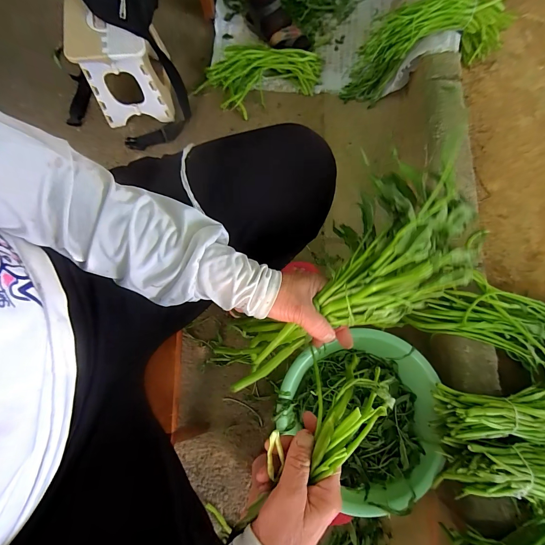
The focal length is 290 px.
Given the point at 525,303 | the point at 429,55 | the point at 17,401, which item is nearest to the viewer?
the point at 17,401

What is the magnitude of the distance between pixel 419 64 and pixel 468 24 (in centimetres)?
13.6

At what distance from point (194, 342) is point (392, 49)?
0.93 metres

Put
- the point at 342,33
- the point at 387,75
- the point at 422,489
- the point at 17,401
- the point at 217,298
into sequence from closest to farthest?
the point at 17,401, the point at 217,298, the point at 422,489, the point at 387,75, the point at 342,33

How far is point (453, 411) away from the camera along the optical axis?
50.1cm

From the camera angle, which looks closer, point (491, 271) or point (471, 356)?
point (471, 356)

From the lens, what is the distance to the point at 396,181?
406 mm

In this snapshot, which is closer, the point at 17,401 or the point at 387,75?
the point at 17,401

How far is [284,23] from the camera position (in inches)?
36.97

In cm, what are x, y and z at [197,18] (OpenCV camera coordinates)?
(-23.5, -81.8, 104.6)

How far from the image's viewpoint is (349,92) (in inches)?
35.81

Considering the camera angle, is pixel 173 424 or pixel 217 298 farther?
pixel 173 424

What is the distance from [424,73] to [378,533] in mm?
1135

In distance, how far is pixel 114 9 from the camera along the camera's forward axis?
0.73 metres

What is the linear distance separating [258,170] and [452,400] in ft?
1.72

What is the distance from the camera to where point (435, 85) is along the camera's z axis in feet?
2.51

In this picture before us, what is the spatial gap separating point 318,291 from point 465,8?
0.89 meters

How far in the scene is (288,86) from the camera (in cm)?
93.1

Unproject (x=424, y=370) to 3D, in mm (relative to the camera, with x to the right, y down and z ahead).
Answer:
(323, 210, 575)

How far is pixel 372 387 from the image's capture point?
294 mm

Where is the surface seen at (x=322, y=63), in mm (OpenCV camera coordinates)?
(161, -633, 942)

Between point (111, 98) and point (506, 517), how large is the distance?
4.253ft

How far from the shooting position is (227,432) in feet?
2.15
